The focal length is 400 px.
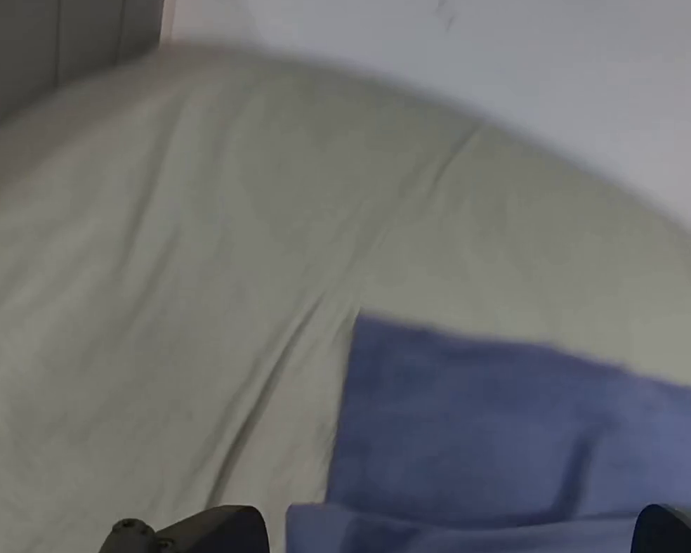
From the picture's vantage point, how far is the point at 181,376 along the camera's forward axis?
0.758 feet

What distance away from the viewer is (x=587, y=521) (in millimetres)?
185

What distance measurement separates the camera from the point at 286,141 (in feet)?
1.522

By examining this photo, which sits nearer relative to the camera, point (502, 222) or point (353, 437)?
point (353, 437)

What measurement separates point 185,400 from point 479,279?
0.265 m

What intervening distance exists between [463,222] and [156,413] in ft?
1.118

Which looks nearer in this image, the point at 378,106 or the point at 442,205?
the point at 442,205

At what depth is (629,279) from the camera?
43.0cm

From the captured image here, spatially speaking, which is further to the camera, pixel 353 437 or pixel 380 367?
pixel 380 367

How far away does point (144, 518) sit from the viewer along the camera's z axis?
0.552 feet

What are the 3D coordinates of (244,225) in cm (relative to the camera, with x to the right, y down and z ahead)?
(-8.7, -4.4, 34.0)

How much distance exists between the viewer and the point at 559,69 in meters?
0.666

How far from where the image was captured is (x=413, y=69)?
0.758 metres

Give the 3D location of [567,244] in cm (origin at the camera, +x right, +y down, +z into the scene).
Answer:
(27.1, -4.6, 44.2)

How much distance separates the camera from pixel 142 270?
0.931 feet

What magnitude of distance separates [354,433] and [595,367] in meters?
0.217

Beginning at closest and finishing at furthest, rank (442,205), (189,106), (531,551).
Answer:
(531,551), (442,205), (189,106)

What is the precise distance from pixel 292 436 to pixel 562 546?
173 mm

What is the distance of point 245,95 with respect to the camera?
1.815ft

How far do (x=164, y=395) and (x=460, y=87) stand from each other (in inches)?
30.67

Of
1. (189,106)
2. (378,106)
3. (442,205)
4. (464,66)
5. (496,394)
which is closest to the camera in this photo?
(496,394)

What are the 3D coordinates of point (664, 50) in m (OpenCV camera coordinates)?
(0.597, -0.503, 0.554)

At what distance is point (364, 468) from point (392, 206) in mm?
272
